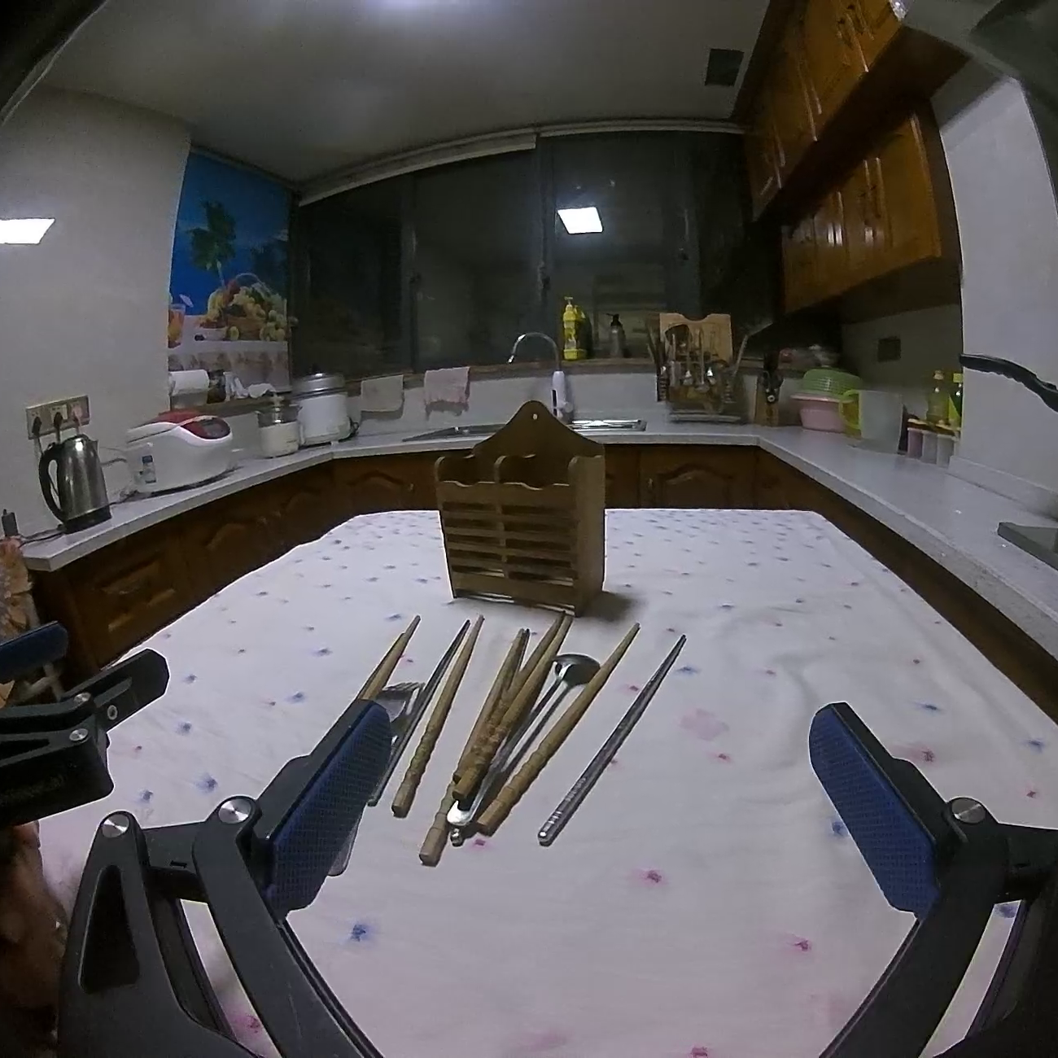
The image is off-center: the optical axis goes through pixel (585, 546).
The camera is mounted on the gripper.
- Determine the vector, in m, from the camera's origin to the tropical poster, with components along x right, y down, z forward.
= [-1.628, -1.080, 1.560]
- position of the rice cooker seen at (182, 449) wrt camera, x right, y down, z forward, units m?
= [-1.100, -0.290, 0.965]
